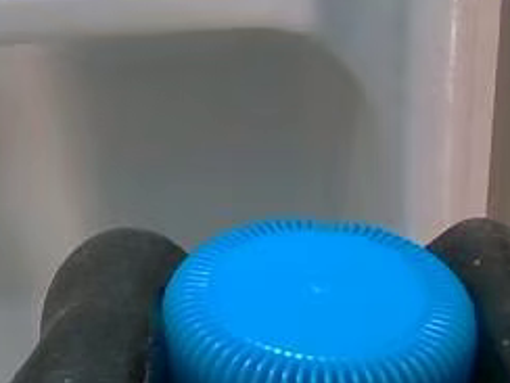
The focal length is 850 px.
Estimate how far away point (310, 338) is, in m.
0.074
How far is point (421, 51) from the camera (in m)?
0.133
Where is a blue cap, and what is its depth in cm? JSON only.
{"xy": [322, 340], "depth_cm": 7.4}
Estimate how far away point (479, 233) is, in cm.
9.7
